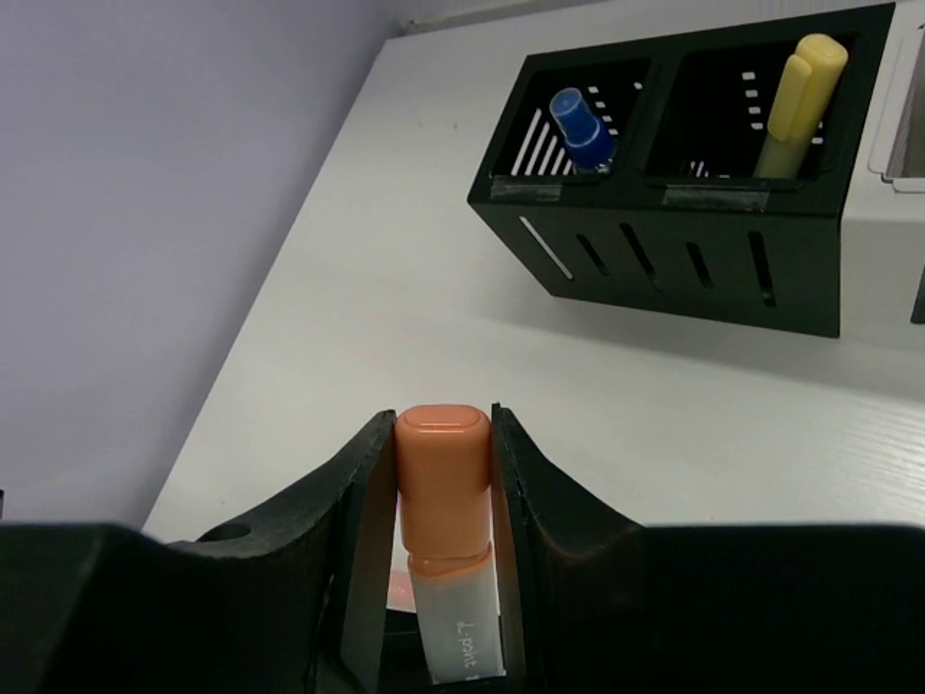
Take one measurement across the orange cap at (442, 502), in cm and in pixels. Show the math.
Physical size ~ 4.1 cm
Edges: (442, 405), (442, 557)
Apparent size = 557 - 405 = 152 px
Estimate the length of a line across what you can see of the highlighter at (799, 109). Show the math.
Physical size ~ 2.2 cm
Edges: (775, 99), (820, 119)
Apparent size = sqrt((820 - 775)**2 + (119 - 99)**2) = 49 px
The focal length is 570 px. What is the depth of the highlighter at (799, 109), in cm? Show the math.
Distance = focal length * physical size / apparent size = 570 * 2.2 / 49 = 25.6 cm
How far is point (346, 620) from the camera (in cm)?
7.7
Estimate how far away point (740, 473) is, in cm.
31.9
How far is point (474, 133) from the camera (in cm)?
55.0
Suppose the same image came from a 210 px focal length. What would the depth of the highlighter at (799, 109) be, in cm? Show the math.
Distance = focal length * physical size / apparent size = 210 * 2.2 / 49 = 9.4 cm
